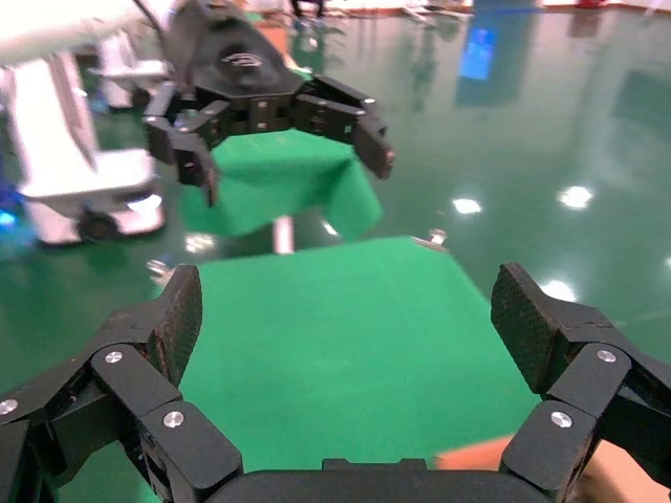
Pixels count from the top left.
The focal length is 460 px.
In this picture, how far from the camera is the spot at (298, 194)?
[1] 266.9cm
[2] 133.9cm
-> 2
Is it the case that the spot at (44, 184) is closer to the camera than the spot at (312, 403)?
[1] No
[2] Yes
-> 1
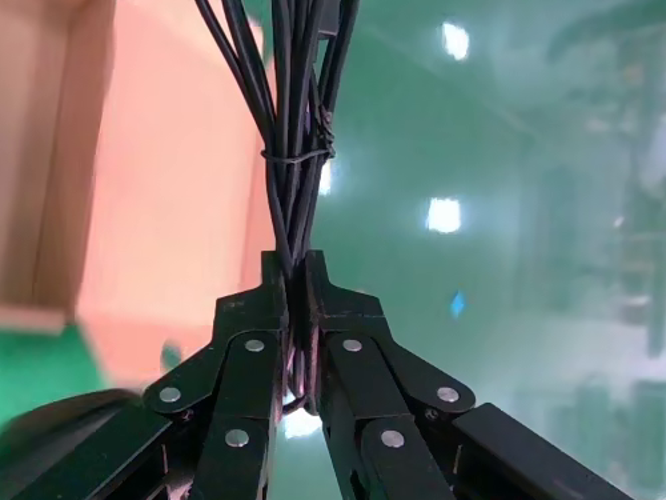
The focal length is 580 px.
In this picture, how far from the camera is the spot at (16, 96)?
[1] 32.9cm
[2] 55.3cm
-> 1
Is it the case that the spot at (361, 102) is closer to the camera than the spot at (489, 271)?
[1] Yes
[2] No
-> 1
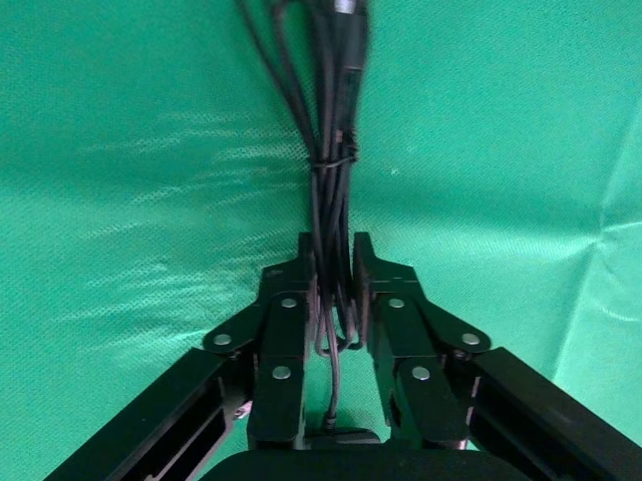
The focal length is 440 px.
In this picture, how far from the camera is the spot at (159, 301)?
[1] 7.3cm
[2] 3.7cm
[3] 14.2cm
[4] 27.6cm
-> 3
Is it the case that the spot at (220, 253) is closer to the camera than the spot at (499, 284)?
[1] No
[2] Yes
-> 2
